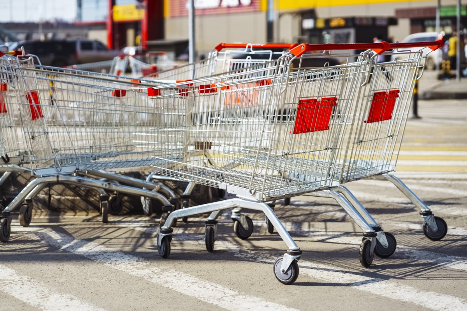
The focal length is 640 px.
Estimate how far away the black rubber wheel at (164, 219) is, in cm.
541.8
